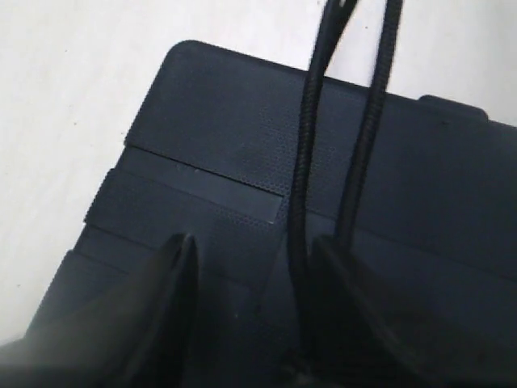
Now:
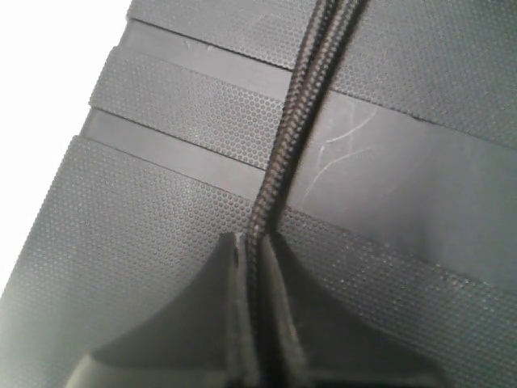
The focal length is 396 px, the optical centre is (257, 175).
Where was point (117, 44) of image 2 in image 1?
[114, 166]
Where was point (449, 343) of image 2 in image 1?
out of view
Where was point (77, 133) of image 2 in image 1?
[72, 248]
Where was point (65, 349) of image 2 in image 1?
out of view
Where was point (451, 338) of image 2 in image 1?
out of view
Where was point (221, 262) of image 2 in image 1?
on the gripper
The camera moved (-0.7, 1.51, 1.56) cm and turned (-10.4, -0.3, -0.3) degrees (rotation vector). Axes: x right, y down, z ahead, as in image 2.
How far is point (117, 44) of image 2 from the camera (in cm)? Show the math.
Same point in image 1: (114, 166)
Lens distortion: small
Without the rotation = (114, 166) rotated by (10.4, 0.3, 0.3) degrees = (114, 92)
Parallax in y = 92 - 44 = 48 px
Pixels from centre = 92 - 175 = -83 px
Depth = (focal length · move down - pixels from centre · move ahead) / parallax = (396 · 1.51 - (-83) · 1.56) / 48 = (597.96 - (-129.48)) / 48 = 727.44 / 48 = 15.2 cm
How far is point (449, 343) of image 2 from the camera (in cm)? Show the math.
Same point in image 1: out of view, so can't triangulate
Depth ≈ 12.4 cm
